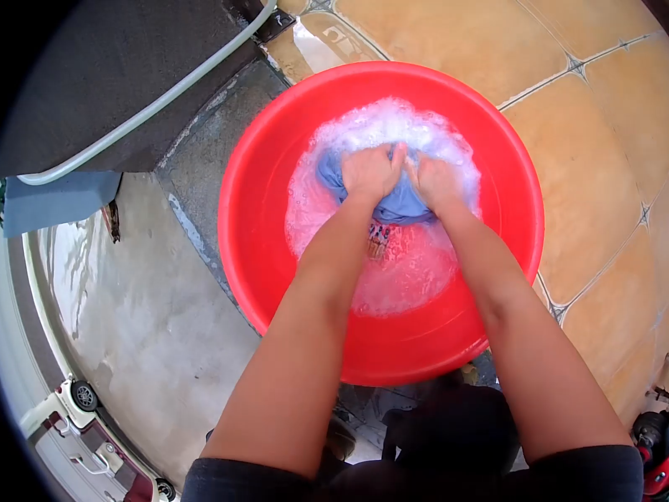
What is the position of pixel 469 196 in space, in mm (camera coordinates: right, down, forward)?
(248, -105, 422)

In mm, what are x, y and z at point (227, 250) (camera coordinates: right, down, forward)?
(-157, -2, 351)

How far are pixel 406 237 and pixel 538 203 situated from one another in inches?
9.73

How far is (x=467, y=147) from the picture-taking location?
0.371 m

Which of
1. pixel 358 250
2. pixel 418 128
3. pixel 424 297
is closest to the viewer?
pixel 358 250

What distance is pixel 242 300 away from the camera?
0.366 meters

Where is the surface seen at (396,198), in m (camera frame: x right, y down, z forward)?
(0.101, -0.088, 0.411)

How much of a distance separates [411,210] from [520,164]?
0.200 m

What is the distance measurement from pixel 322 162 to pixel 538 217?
0.372 metres

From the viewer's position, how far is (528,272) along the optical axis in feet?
1.018

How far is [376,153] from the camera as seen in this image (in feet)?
1.286

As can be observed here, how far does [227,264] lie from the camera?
0.354 metres

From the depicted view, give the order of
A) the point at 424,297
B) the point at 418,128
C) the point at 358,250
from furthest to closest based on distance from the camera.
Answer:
the point at 424,297 → the point at 418,128 → the point at 358,250

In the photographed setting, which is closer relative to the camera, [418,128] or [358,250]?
[358,250]

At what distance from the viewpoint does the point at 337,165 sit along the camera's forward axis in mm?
433

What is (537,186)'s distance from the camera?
28.6 cm

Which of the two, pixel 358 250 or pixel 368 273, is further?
pixel 368 273

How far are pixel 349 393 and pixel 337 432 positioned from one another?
0.486 ft

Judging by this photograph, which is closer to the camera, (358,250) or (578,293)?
(358,250)

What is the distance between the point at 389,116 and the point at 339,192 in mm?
159

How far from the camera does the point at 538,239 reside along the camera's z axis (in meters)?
0.296

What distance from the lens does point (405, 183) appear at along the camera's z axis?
0.405 metres

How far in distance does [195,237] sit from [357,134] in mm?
435
